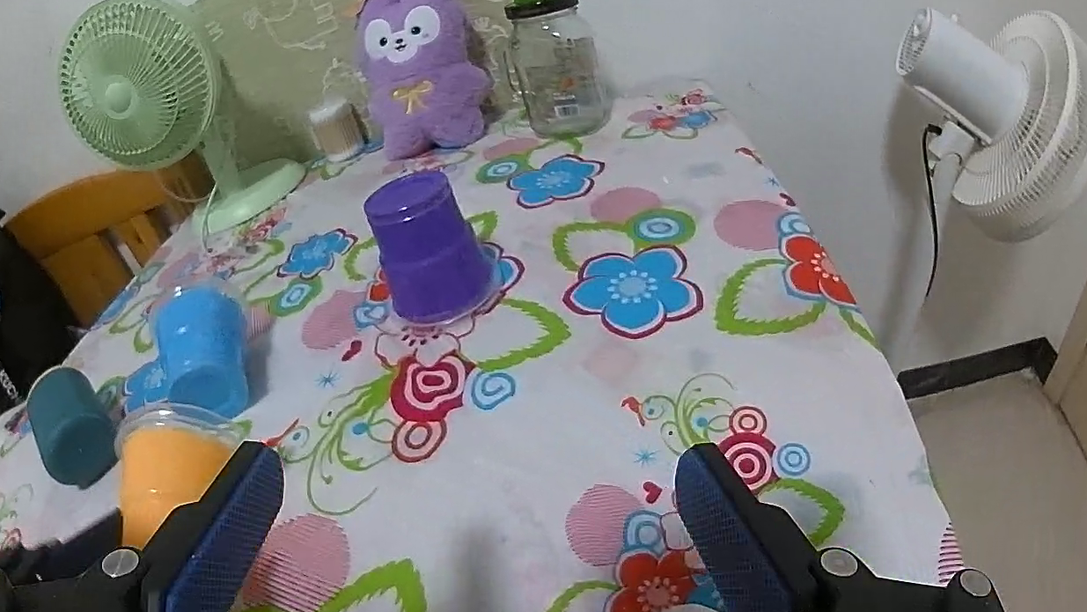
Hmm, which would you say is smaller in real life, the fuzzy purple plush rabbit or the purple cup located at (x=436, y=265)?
The purple cup.
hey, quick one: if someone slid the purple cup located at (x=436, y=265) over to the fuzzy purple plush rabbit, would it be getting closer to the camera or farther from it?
Farther.
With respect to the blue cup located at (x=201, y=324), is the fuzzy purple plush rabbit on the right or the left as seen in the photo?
Right.
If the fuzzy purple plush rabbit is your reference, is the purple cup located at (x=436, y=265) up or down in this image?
Down.
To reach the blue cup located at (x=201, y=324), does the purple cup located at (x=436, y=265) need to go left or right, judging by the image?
Left.
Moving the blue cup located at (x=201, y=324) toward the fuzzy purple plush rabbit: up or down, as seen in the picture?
Up.
